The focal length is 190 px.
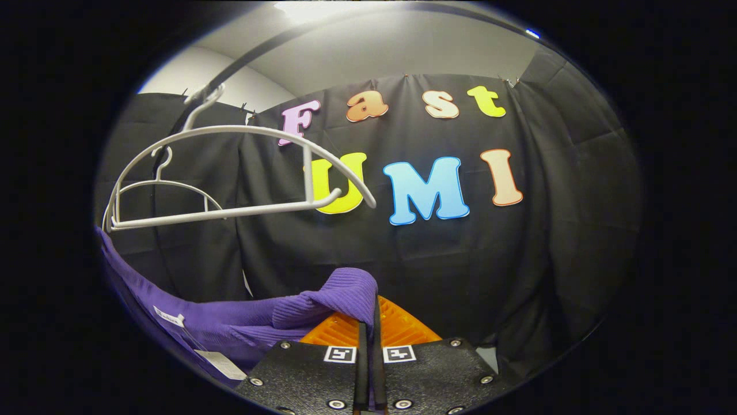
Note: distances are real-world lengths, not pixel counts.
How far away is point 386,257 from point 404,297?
228 millimetres

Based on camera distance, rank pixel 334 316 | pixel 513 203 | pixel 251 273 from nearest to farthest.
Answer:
pixel 334 316
pixel 513 203
pixel 251 273

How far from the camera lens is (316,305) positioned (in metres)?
0.12

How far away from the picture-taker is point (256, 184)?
0.92 meters

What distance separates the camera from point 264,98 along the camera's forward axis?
5.680 ft

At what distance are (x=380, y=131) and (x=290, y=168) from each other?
1.730 feet

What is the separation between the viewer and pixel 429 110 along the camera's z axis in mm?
784

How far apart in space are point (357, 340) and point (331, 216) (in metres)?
0.76

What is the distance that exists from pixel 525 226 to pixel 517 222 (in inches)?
2.05

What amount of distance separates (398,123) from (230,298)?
1.40 metres

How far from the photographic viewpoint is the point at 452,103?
2.478 ft

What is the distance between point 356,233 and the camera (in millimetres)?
794

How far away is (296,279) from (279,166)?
0.70 metres

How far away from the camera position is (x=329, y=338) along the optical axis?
7.9 centimetres

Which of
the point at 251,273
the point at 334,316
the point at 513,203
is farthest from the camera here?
the point at 251,273

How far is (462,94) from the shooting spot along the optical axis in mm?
740

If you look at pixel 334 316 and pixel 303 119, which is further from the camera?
pixel 303 119

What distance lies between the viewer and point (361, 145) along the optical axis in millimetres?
853

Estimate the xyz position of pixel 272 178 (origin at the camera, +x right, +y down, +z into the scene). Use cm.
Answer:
(-55.2, -21.5, 92.4)

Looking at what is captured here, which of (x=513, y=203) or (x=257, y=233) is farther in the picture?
(x=257, y=233)

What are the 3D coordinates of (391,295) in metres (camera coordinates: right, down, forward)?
(0.096, 0.423, 0.740)

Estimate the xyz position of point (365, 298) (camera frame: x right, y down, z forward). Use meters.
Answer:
(-0.003, 0.070, 0.118)

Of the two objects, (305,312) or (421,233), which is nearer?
(305,312)
